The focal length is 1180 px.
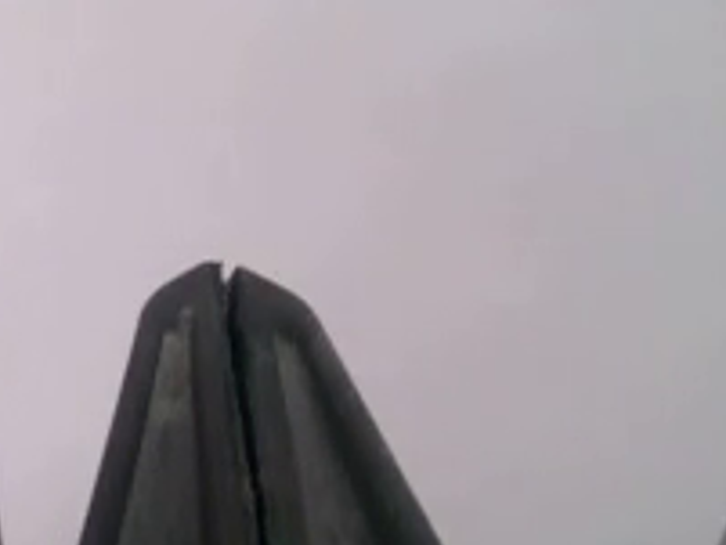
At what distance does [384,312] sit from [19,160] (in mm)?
111

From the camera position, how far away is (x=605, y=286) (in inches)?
13.86

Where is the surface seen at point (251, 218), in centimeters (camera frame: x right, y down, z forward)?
(-3.0, -1.4, 30.7)

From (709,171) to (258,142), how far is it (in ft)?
0.39

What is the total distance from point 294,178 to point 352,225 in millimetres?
23

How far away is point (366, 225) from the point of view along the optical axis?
31.8 cm

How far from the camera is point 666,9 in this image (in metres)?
0.30

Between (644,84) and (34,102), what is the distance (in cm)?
14.7

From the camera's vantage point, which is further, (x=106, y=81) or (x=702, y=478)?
(x=702, y=478)

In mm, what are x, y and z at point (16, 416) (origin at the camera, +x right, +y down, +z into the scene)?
(-99, 40, 330)

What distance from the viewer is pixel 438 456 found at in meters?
0.38

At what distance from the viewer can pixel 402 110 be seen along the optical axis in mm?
299

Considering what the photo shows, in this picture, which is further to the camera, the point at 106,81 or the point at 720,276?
the point at 720,276

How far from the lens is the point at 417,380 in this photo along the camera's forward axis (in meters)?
0.36

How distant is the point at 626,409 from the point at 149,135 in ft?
0.59

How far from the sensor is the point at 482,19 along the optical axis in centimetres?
28.9

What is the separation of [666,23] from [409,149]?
0.06 m

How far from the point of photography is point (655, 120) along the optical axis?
1.050ft

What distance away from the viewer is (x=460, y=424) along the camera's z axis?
375 mm

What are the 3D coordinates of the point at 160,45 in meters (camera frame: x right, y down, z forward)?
(-0.046, -0.051, 0.271)
